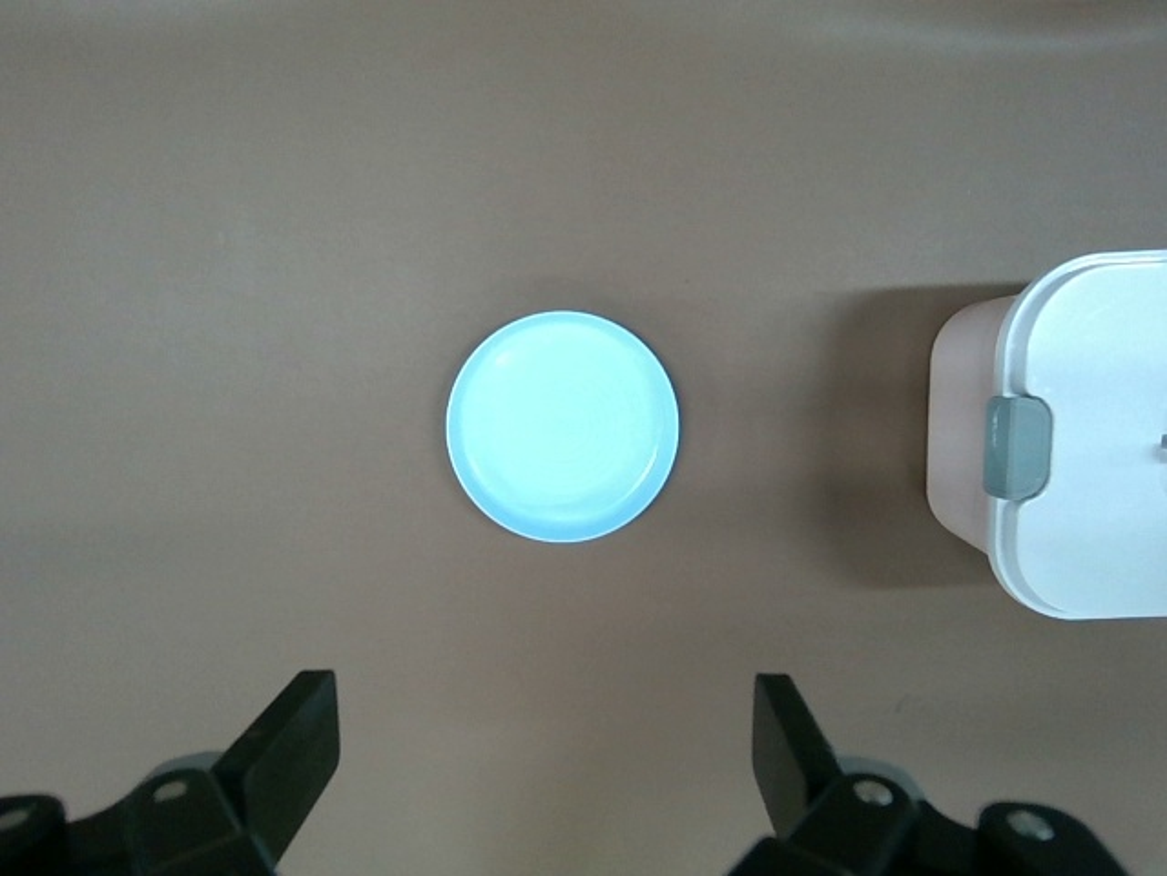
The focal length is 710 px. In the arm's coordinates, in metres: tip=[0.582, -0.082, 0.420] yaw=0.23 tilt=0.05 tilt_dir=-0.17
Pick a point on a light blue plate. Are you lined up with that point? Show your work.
Light blue plate: at (560, 426)
Going straight down, the gripper lands at: (552, 467)
Offset right in the image ≈ 0.008 m
Offset up in the image ≈ 0.034 m
Image right, in the arm's axes = (cos(yaw), sin(yaw)) = (cos(0.23), sin(0.23)) = (0.974, 0.228)
Image up, in the arm's axes = (-sin(yaw), cos(yaw)) = (-0.228, 0.974)
Move = offset right · image right + offset up · image up = 0.008 · (0.974, 0.228) + 0.034 · (-0.228, 0.974) = (0.000, 0.035) m
New position = tip + move = (0.582, -0.082) + (0.000, 0.035) = (0.582, -0.047) m
Length of the move = √(0.000² + 0.035²) = 0.035 m
Lined up (within 0.02 m)? 0.035 ≥ 0.02, so no
